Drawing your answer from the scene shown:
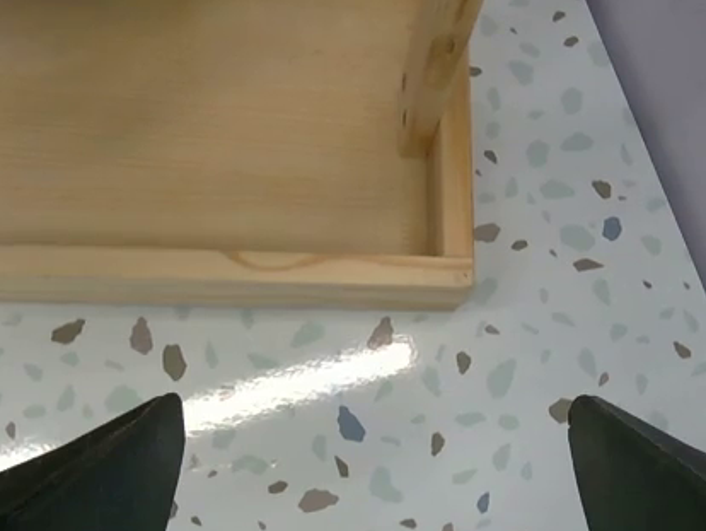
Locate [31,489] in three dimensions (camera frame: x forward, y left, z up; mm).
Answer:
(91, 44, -31)

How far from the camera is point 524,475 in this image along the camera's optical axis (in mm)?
362

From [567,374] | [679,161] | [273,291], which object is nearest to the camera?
[273,291]

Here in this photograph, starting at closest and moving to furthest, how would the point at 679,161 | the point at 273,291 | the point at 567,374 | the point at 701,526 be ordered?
the point at 701,526, the point at 273,291, the point at 567,374, the point at 679,161

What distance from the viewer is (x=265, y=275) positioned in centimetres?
33.5

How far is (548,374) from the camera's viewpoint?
0.38 meters

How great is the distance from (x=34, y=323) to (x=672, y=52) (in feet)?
1.31

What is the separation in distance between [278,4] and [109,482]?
1.266 ft

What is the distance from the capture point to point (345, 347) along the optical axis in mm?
379

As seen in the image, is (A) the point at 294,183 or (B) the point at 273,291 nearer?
(B) the point at 273,291

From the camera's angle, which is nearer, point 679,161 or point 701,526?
point 701,526

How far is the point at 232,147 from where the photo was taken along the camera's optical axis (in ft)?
1.34

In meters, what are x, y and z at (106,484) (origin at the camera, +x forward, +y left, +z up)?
(0.107, 0.040, -0.035)

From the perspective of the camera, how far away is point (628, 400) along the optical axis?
378 mm

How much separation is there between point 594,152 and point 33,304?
1.138 feet

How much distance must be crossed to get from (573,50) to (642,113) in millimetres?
61

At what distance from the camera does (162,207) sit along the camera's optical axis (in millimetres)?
393

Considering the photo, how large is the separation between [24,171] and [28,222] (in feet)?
0.10

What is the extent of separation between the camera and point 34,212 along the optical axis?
38.8cm

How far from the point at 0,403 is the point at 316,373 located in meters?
0.17

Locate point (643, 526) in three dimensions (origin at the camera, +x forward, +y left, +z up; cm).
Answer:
(10.3, -4.7, -4.2)

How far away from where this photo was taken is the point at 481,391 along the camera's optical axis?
0.38 metres

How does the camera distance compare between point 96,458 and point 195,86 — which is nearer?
point 96,458
